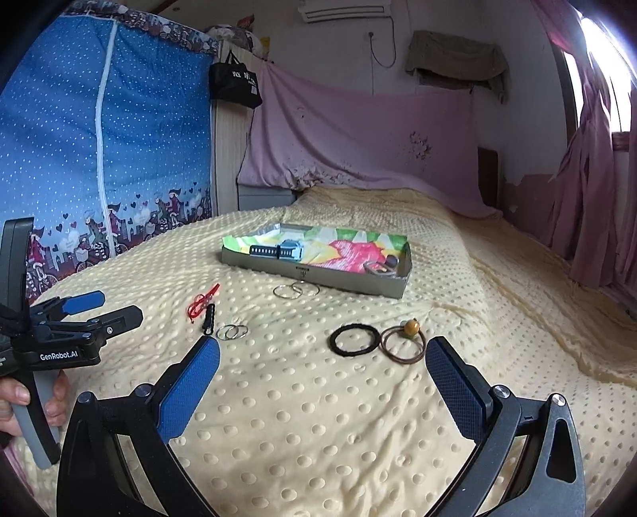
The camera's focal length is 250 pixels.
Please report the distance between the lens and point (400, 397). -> 19.3 centimetres
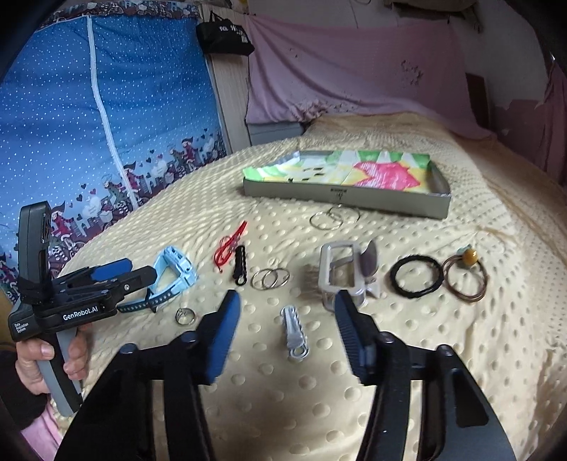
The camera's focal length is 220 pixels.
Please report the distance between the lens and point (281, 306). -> 18.4 centimetres
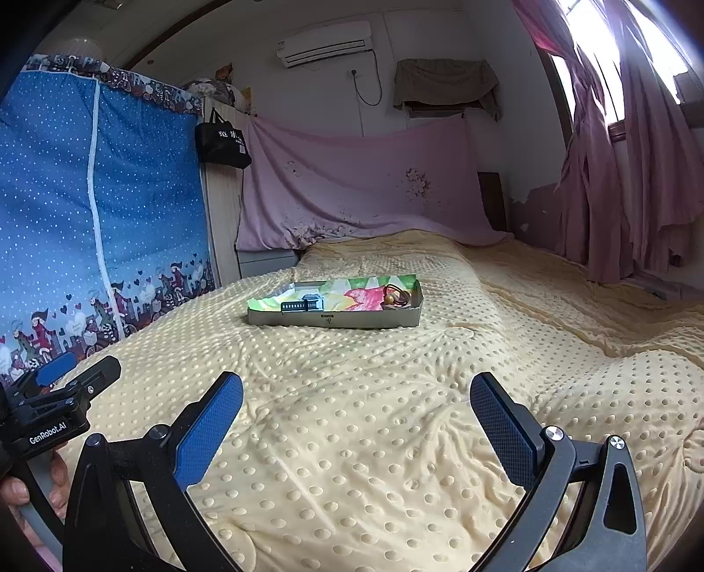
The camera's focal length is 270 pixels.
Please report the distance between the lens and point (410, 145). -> 174.3 centimetres
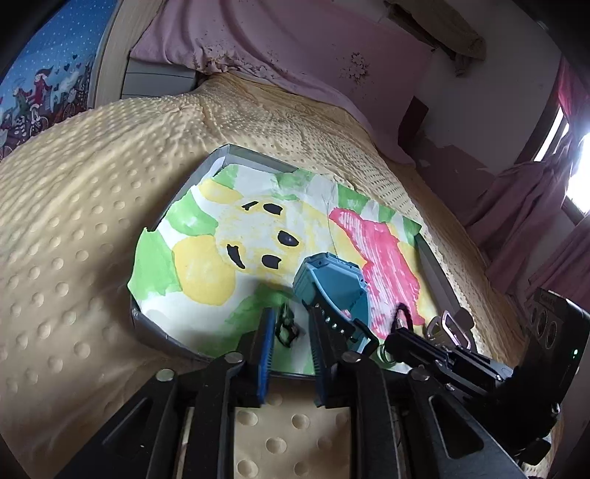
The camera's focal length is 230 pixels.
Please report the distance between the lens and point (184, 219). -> 16.4 centimetres
